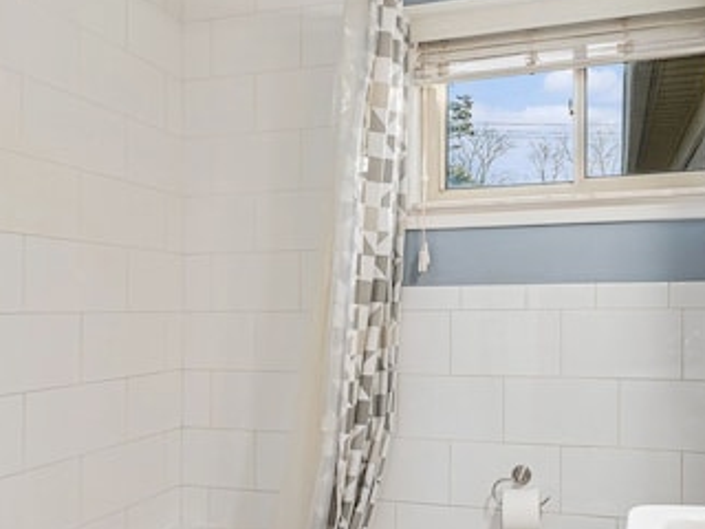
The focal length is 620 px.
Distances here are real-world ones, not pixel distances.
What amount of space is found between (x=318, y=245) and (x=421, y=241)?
0.33m

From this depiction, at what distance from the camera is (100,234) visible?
6.48ft

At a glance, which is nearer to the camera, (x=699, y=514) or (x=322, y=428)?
(x=699, y=514)

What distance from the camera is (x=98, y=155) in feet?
6.54

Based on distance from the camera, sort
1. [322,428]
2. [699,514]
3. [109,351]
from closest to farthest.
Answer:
[699,514] → [322,428] → [109,351]

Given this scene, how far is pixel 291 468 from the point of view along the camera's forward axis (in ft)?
5.70

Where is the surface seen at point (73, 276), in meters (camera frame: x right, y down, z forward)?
(-0.73, 0.05, 1.88)

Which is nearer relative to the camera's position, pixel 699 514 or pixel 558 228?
pixel 699 514

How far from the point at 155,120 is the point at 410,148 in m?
0.82

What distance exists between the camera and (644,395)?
162 centimetres

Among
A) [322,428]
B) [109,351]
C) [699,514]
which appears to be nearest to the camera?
[699,514]

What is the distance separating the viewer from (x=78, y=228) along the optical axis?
6.25ft

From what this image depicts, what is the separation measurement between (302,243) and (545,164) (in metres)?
0.81

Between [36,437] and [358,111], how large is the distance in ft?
3.86

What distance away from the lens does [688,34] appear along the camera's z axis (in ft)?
5.64

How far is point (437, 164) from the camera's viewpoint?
2049 mm

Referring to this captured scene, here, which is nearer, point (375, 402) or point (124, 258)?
point (375, 402)

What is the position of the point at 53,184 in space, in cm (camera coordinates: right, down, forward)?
(-75, -19, 185)

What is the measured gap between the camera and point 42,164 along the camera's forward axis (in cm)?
182

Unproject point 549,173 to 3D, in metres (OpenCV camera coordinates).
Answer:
(0.63, -0.29, 1.92)

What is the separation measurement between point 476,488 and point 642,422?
0.53 m

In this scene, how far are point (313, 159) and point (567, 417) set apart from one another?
1130mm

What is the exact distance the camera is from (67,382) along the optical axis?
183 centimetres
